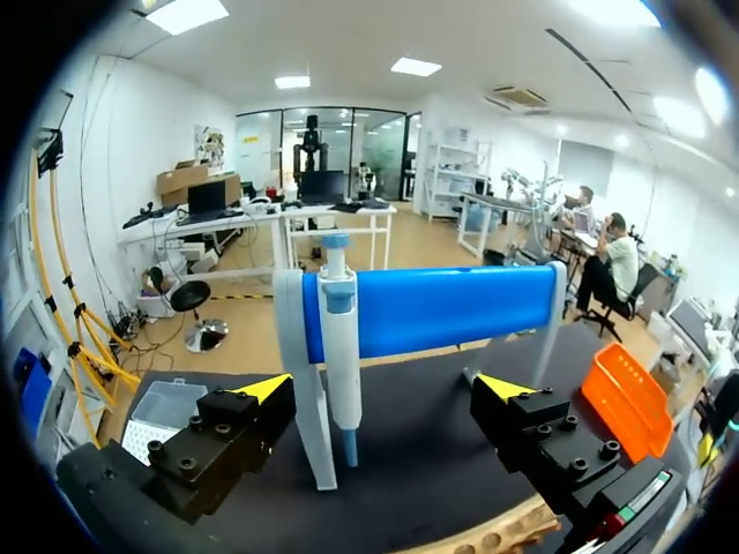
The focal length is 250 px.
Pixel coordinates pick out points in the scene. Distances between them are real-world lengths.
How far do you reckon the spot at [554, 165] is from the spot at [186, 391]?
701.3 cm
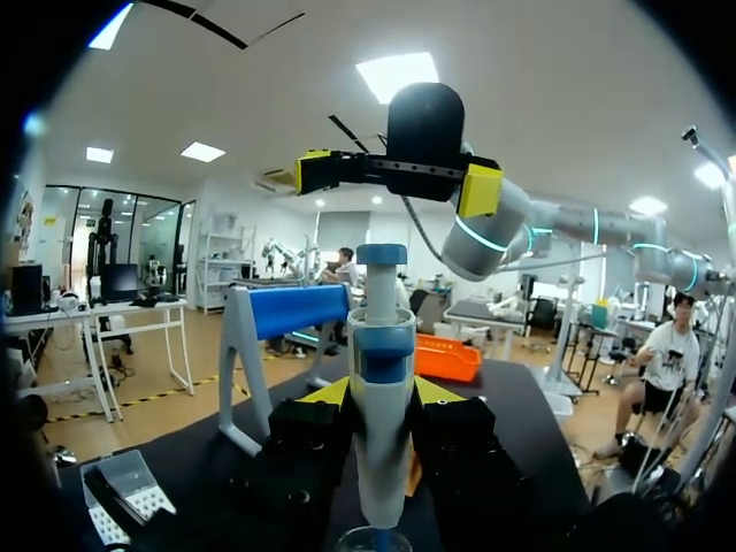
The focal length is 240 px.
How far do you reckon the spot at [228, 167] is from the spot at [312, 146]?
174.8 cm
